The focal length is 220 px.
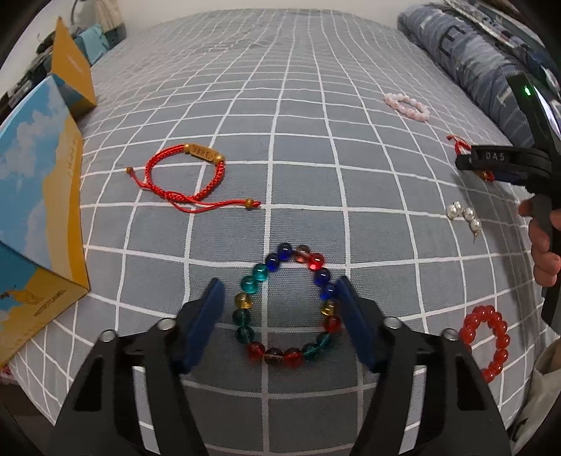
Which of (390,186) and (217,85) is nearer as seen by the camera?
(390,186)

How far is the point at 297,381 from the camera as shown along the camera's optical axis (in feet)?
0.289

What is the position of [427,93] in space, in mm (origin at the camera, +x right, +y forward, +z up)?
(292, 284, 269)

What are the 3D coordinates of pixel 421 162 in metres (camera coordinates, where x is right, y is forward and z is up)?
(0.135, 0.164, 0.064)

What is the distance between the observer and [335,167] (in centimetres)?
15.1

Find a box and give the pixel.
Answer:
[35, 210]

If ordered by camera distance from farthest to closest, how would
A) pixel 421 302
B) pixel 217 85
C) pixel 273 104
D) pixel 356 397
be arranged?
pixel 217 85 > pixel 273 104 > pixel 421 302 > pixel 356 397

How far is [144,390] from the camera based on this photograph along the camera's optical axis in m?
0.078

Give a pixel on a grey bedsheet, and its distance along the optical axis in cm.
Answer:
[281,105], 19.8 cm

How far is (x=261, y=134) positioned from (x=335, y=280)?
12.9 centimetres

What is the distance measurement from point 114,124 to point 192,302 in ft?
0.869

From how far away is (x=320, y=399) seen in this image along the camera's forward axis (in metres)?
0.083

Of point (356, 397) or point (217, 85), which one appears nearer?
point (356, 397)

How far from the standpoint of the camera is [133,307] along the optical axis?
0.339 ft

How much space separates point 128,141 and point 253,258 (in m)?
0.185

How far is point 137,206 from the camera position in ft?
0.436

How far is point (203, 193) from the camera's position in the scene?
0.133 m

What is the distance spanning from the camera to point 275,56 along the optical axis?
31.2 cm

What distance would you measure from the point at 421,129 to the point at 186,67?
40.5 centimetres
